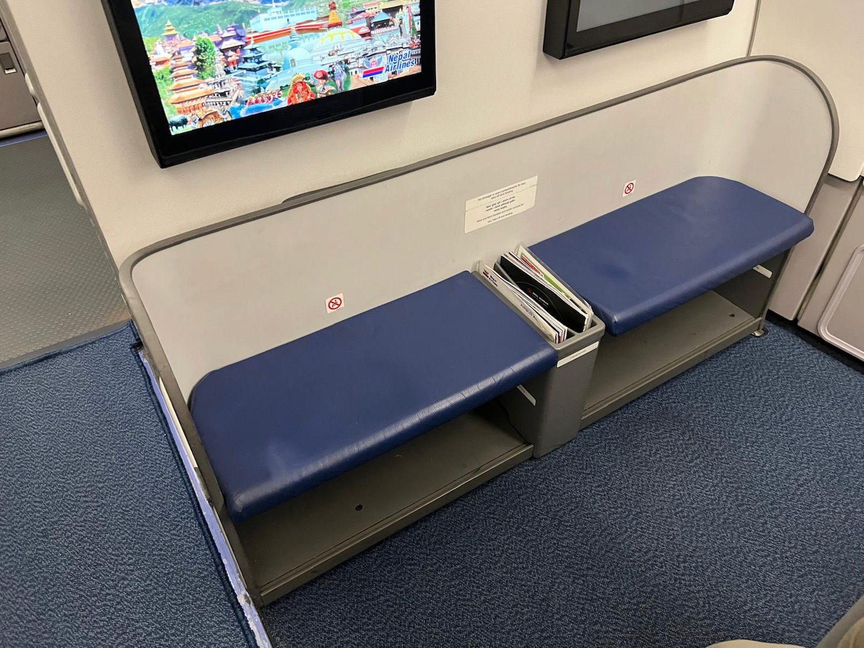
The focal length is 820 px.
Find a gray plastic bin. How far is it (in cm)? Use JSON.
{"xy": [554, 390], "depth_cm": 204.2}
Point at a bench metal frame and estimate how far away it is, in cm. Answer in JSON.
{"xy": [446, 435], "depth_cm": 220.6}
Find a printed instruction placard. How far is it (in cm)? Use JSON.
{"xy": [500, 204], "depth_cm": 216.4}
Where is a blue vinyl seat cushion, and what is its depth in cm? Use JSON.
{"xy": [359, 389], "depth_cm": 186.1}
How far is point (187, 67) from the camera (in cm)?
157.1
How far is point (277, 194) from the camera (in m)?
1.850
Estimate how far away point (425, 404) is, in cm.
181.3
